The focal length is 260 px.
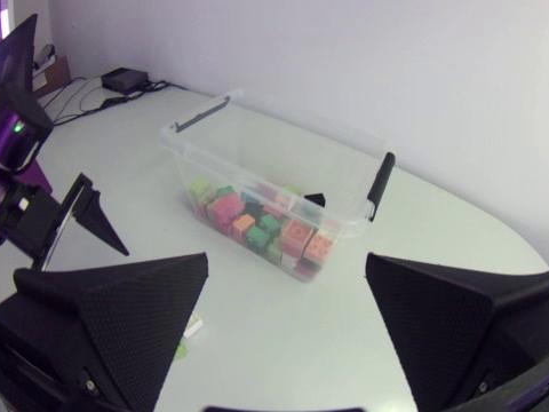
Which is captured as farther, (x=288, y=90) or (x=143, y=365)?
(x=288, y=90)

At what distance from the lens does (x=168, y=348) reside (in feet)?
0.233

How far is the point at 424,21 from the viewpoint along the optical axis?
0.362 m

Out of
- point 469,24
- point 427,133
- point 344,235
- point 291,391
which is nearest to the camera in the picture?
point 344,235

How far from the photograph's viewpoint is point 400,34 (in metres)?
0.411

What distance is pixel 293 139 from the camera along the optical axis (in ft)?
1.352

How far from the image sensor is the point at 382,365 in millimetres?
286

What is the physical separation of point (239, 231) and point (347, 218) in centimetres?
19.6

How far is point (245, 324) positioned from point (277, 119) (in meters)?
0.315

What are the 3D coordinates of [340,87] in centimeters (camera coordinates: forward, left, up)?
(56.7, -15.6, 28.5)

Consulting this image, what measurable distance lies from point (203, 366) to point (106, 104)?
0.876 meters

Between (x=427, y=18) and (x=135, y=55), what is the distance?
3.555 ft

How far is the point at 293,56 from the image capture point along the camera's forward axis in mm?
578

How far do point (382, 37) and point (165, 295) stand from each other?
1.948 feet

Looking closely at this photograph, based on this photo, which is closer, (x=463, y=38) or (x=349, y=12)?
(x=463, y=38)

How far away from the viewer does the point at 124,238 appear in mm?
400

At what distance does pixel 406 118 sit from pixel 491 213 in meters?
0.357

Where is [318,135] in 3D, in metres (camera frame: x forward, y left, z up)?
(0.386, -0.067, 0.108)

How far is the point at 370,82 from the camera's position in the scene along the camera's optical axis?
52.1cm

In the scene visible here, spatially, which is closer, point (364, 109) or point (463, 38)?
point (463, 38)

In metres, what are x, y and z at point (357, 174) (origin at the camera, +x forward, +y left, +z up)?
(0.384, -0.127, 0.048)

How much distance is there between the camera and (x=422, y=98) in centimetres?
47.4

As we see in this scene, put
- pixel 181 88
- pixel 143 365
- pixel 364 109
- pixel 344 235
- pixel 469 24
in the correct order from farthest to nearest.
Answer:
1. pixel 181 88
2. pixel 364 109
3. pixel 469 24
4. pixel 344 235
5. pixel 143 365
